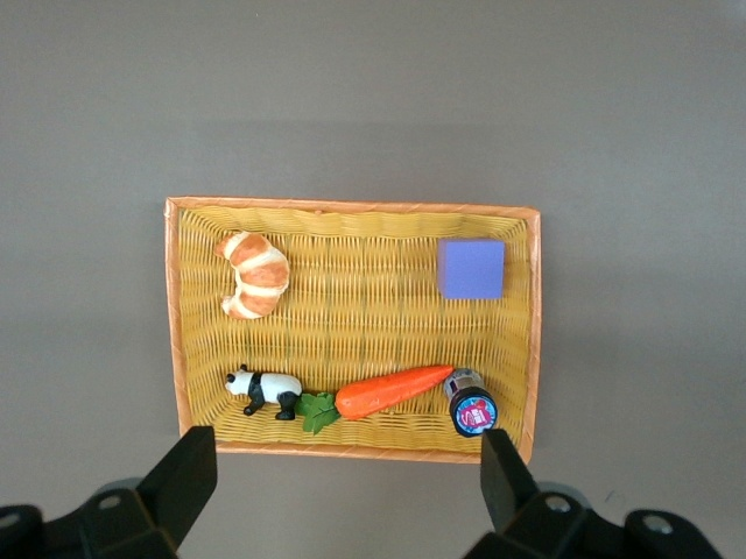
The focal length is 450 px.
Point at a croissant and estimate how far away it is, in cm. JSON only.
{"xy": [260, 264], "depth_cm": 48.8}
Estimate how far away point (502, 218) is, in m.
0.48
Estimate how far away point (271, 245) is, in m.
0.51
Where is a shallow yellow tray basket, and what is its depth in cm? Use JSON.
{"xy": [361, 313], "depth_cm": 54.3}
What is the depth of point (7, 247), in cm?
54.5
